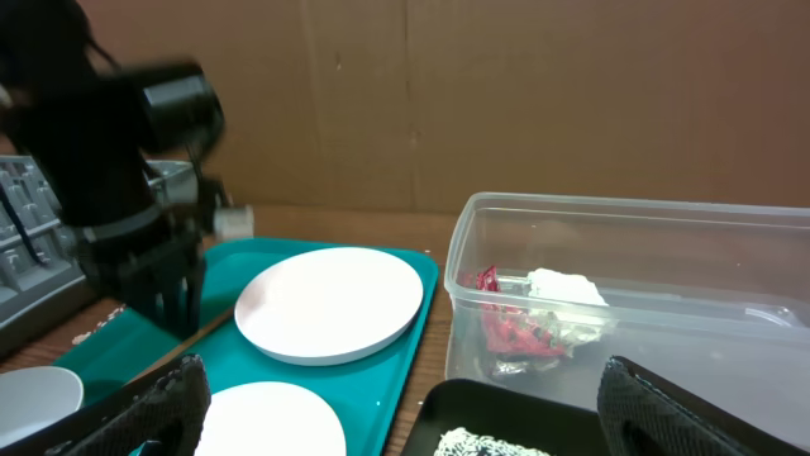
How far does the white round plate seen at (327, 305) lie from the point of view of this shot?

418 millimetres.

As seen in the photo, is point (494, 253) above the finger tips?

Yes.

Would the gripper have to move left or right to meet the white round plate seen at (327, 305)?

Left.

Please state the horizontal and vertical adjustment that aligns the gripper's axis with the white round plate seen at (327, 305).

77 millimetres left, then 176 millimetres down.

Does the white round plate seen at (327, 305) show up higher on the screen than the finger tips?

Yes.

